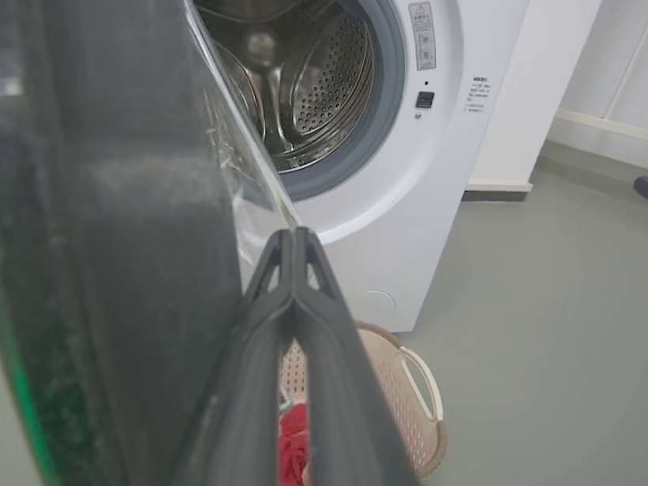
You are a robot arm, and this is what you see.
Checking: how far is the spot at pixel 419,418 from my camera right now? 553 millimetres
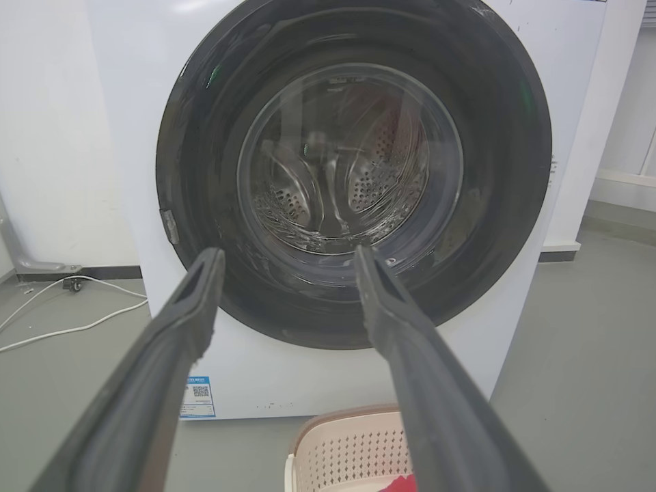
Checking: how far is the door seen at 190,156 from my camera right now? 389 millimetres
